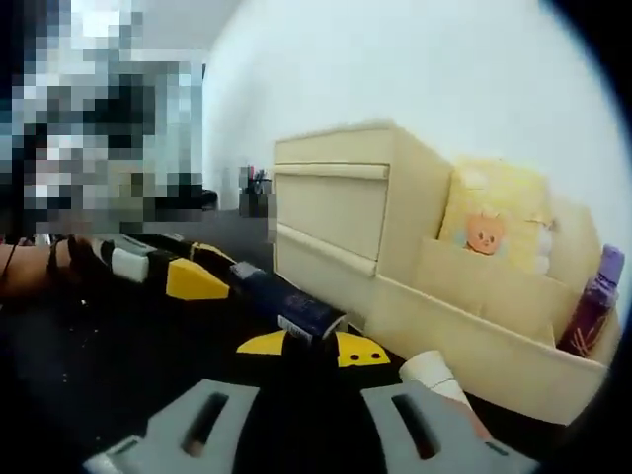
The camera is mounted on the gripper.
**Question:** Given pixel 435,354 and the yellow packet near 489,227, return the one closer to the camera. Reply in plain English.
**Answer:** Between pixel 435,354 and the yellow packet near 489,227, the lens is nearest to pixel 435,354.

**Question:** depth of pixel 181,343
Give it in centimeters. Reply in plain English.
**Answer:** Pixel 181,343 sits 11.4 centimeters from the camera.

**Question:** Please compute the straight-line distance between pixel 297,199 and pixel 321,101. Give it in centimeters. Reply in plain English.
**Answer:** From pixel 297,199 to pixel 321,101 it is 38.7 centimeters.

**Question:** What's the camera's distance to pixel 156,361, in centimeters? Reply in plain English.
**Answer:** The camera is separated from pixel 156,361 by 8.8 centimeters.

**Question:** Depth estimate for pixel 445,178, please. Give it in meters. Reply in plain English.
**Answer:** The distance from the camera to pixel 445,178 is 0.174 meters.

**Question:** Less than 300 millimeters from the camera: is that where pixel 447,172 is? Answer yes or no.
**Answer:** yes

